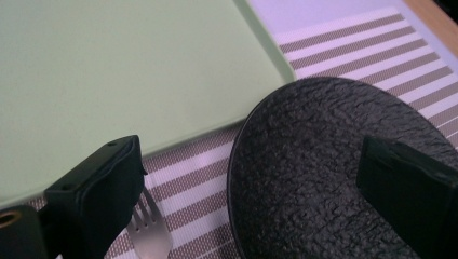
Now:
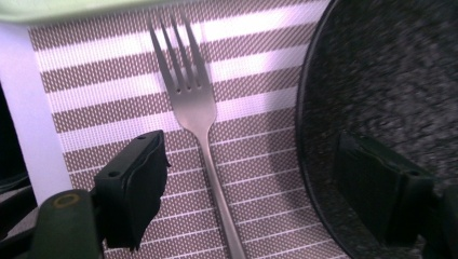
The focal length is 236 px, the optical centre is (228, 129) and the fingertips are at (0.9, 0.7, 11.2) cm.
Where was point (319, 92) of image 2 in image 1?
[244, 204]
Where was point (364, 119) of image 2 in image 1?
[288, 215]
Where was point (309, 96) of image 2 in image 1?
[237, 209]
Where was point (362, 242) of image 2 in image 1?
out of view
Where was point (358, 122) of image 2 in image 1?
[284, 219]
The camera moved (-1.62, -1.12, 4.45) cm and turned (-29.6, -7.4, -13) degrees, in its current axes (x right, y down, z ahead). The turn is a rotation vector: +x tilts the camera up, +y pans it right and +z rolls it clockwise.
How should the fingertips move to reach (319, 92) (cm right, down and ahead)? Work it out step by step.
Match in image 1: (244, 204)
Lens distortion: small
With the camera's turn undone = (244, 204) rotated by (29.6, 7.4, 13) degrees = (271, 85)
Parallax in x = 271 − 319 = -48 px
Pixels from centre = 271 − 228 = 43 px
Depth = (focal length × move right − pixels from centre × move ahead) ÷ parallax = (236 × (-1.62) − 43 × 4.45) ÷ (-48) = (-382.32 − 191.35) ÷ (-48) = -573.67 ÷ (-48) = 12.0 cm
Right of the camera = (x − centre x) × depth ÷ focal length = (319 − 228) × 12.0 ÷ 236 = 4.6 cm
Down from the camera = (y − centre y) × depth ÷ focal length = (92 − 129) × 12.0 ÷ 236 = -1.9 cm
From the fingertips = (right, down, depth) − fingertips = (4.6, -1.9, 12.0) − (0.9, 0.7, 11.2) = (3.7, -2.6, 0.8) cm
Between the fingers? no
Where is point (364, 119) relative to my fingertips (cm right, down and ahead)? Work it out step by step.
Match in image 1: (288, 215)
Lens distortion: small
With the camera's turn undone = (288, 215) rotated by (29.6, 7.4, 13) degrees = (310, 105)
Parallax in x = 310 − 364 = -54 px
Pixels from centre = 310 − 228 = 82 px
Depth = (focal length × move right − pixels from centre × move ahead) ÷ parallax = (236 × (-1.62) − 82 × 4.45) ÷ (-54) = (-382.32 − 364.9) ÷ (-54) = -747.22 ÷ (-54) = 13.8 cm
Right of the camera = (x − centre x) × depth ÷ focal length = (364 − 228) × 13.8 ÷ 236 = 8.0 cm
Down from the camera = (y − centre y) × depth ÷ focal length = (119 − 129) × 13.8 ÷ 236 = -0.6 cm
From the fingertips = (right, down, depth) − fingertips = (8.0, -0.6, 13.8) − (0.9, 0.7, 11.2) = (7.1, -1.3, 2.6) cm
Between the fingers? no
